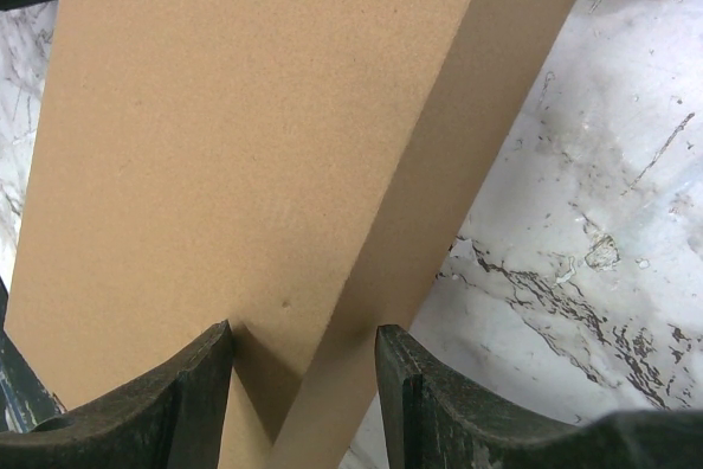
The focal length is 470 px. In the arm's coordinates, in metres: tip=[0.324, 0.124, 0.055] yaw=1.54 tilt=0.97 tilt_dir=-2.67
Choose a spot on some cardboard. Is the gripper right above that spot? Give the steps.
Cardboard: at (265, 160)
Going straight down, the gripper lands at: (305, 331)
Gap right in the picture ≈ -0.003 m
Gap up in the picture ≈ 0.052 m
Picture right, in the arm's axes = (cos(yaw), sin(yaw)) = (cos(1.54), sin(1.54)) = (0.031, 1.000)
Picture up, in the arm's axes = (-sin(yaw), cos(yaw)) = (-1.000, 0.031)
Move = gap right × picture right + gap up × picture up = -0.003 × (0.031, 1.000) + 0.052 × (-1.000, 0.031) = (-0.052, -0.001) m
New position = tip + move = (0.324, 0.124) + (-0.052, -0.001) = (0.272, 0.123) m
Length of the move = √((-0.052)² + (-0.001)²) = 0.052 m
Lined up (within 0.02 m)? 0.052 ≥ 0.02, so no
